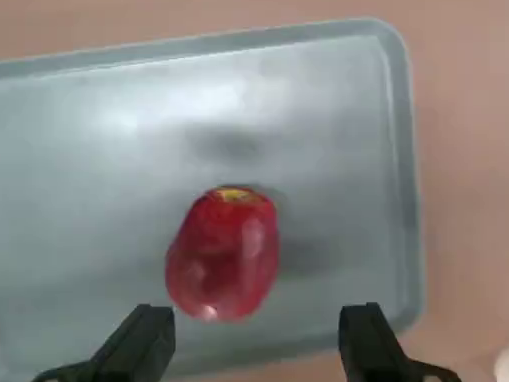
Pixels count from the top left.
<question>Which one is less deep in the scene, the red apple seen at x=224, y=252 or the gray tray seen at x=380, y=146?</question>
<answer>The red apple</answer>
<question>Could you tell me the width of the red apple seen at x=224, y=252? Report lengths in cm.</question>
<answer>7.1 centimetres</answer>
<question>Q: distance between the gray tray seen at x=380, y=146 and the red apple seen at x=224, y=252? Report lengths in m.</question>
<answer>0.145 metres</answer>
